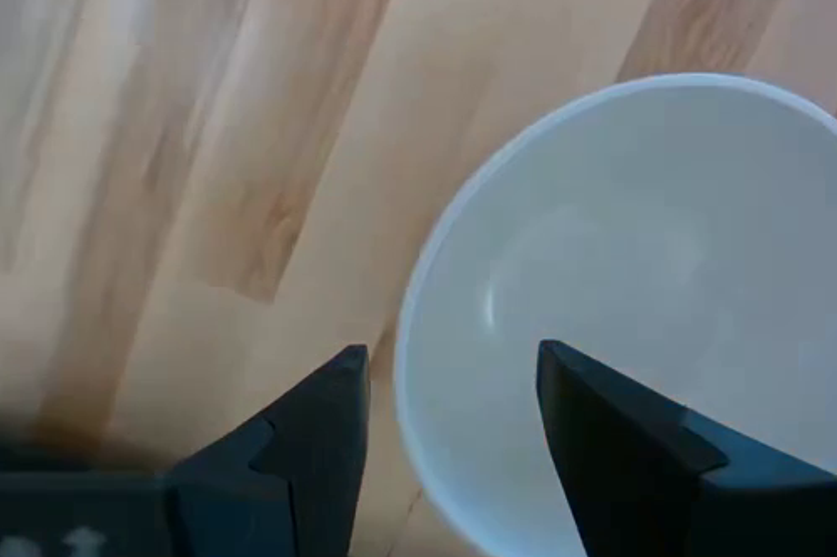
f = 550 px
### In the left-right direction, how far is the bowl at (665, 319) from the fingers?
right 10.2 centimeters

### Looking down the gripper's axis, how far ahead of the tips is the bowl at (665, 319)?
about 11.4 centimeters

